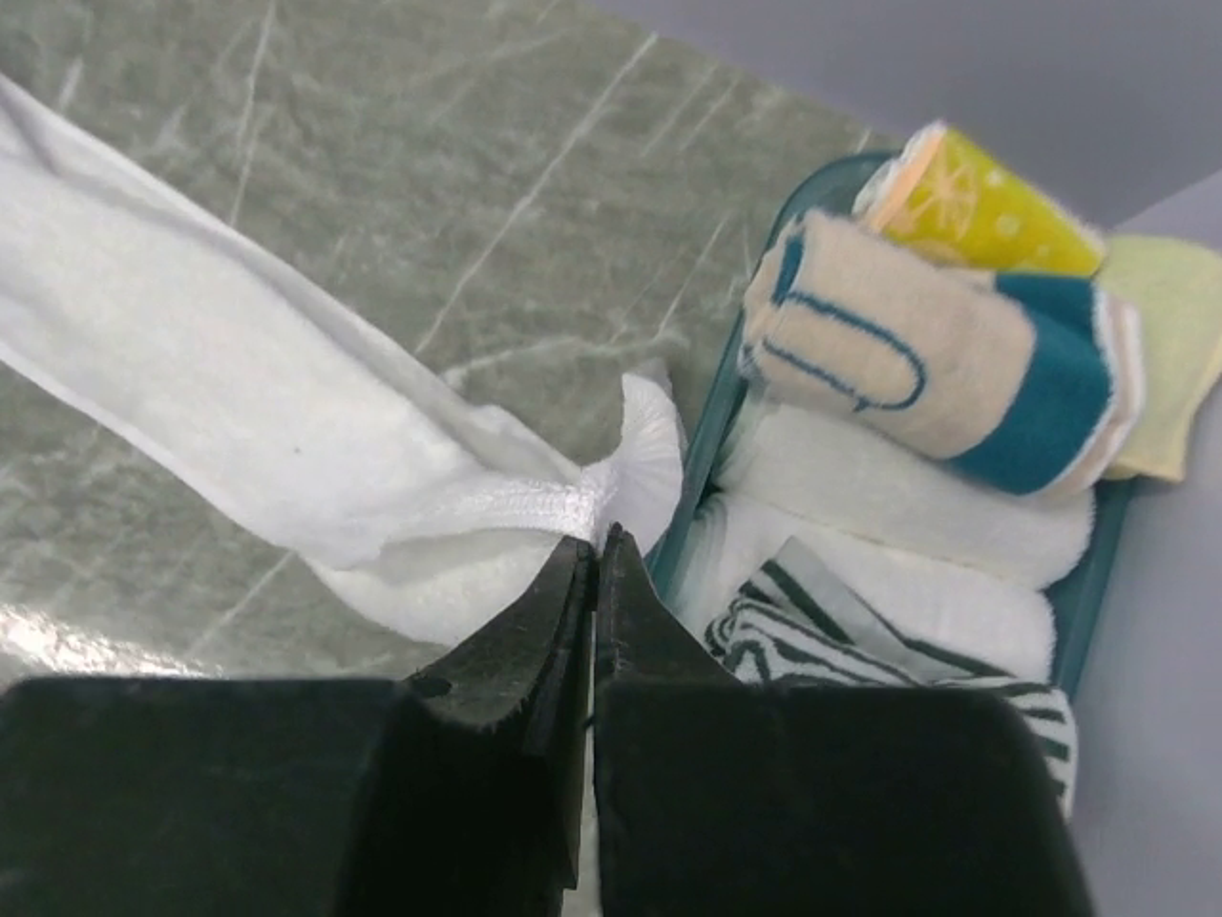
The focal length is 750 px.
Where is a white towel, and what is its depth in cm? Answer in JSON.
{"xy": [821, 467], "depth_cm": 40.2}
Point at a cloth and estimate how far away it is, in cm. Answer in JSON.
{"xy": [944, 199], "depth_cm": 39.5}
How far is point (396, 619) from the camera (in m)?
0.431
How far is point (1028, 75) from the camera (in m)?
0.445
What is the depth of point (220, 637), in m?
0.424
